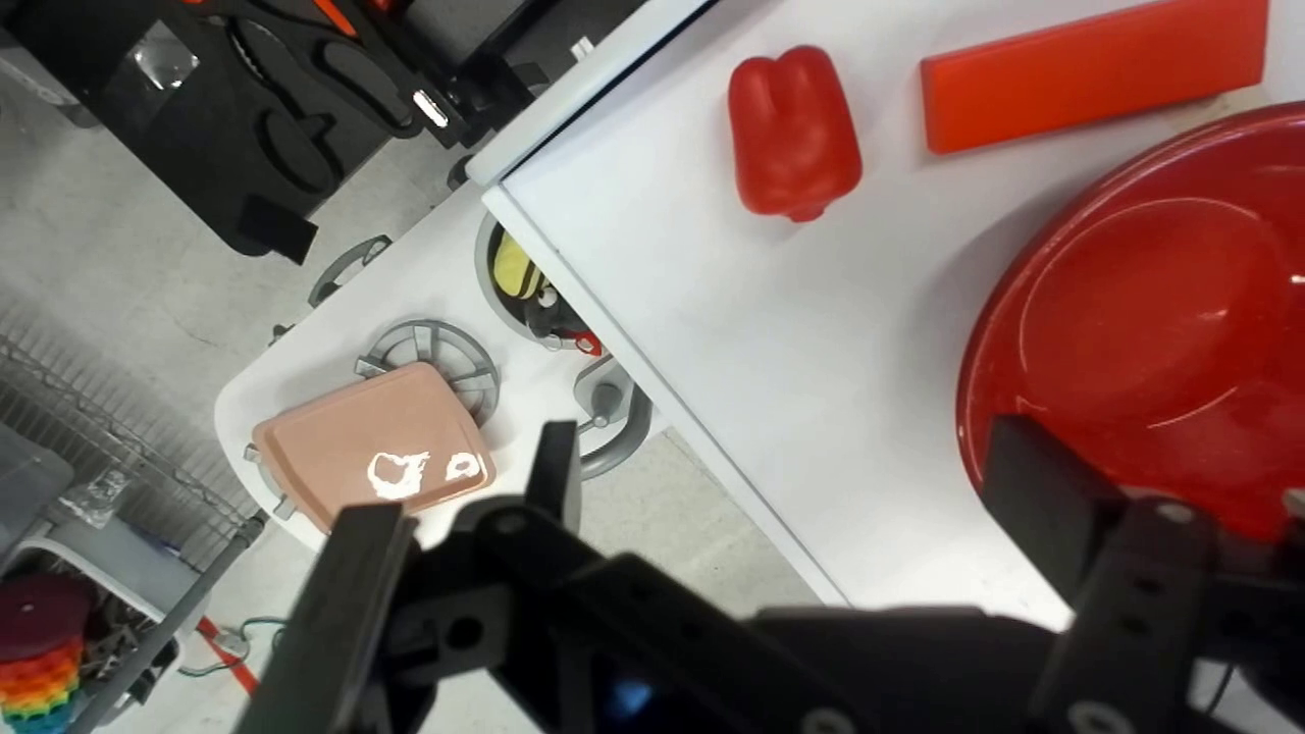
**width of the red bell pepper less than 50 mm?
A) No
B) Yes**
B)

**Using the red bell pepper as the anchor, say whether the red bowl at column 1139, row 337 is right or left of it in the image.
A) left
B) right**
B)

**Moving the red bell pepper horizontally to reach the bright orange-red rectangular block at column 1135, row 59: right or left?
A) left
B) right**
B)

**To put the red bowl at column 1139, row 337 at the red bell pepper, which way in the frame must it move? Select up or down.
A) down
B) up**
B)

